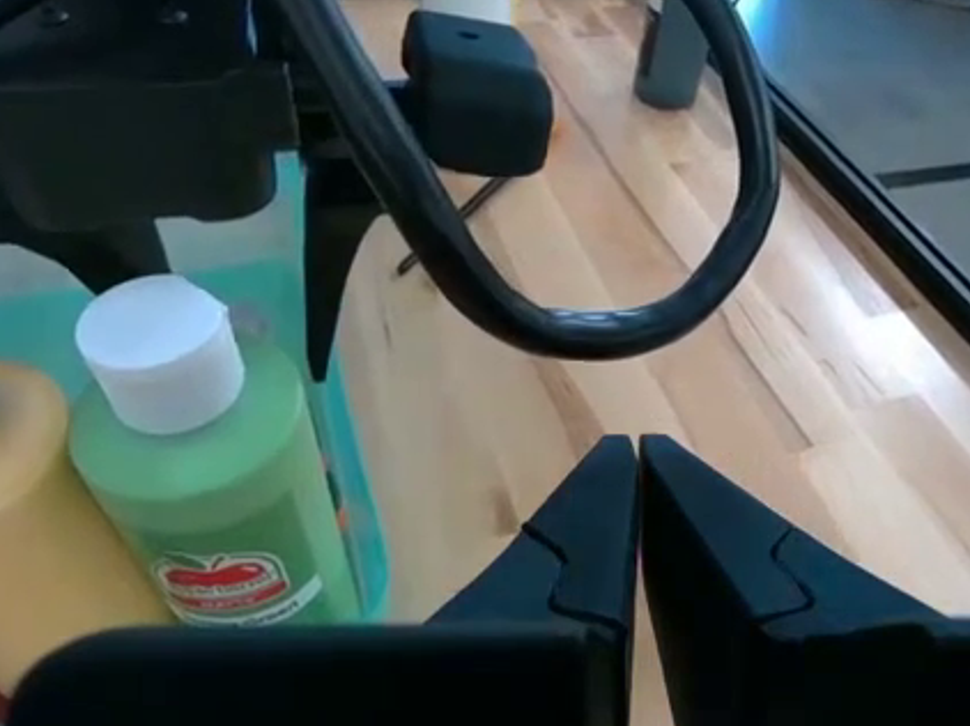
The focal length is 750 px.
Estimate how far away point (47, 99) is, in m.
0.13
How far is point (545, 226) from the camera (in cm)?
44.5
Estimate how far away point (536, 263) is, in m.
0.42
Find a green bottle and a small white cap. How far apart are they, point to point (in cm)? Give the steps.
Green bottle: pixel (194, 442), depth ≈ 16.1 cm
Small white cap: pixel (157, 341), depth ≈ 14.7 cm
Gap across the image ≈ 2.2 cm
Depth gap = 16.1 − 14.7 = 1.4 cm
Straight-line distance = √(gap across the image² + depth gap²) = √(2.2² + 1.4²) = 2.6 cm
